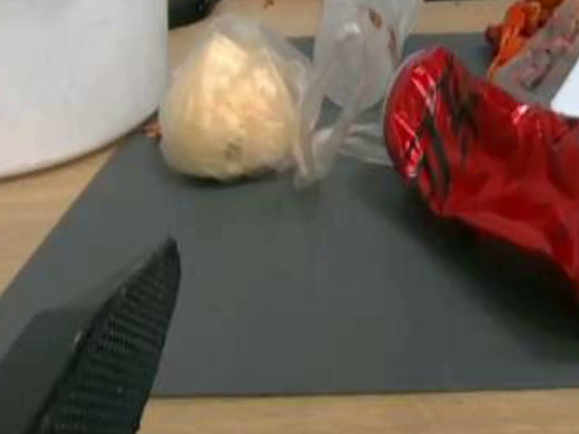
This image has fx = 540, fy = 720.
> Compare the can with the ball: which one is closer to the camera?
The can.
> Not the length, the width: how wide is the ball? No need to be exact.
Approximately 0.08 m.
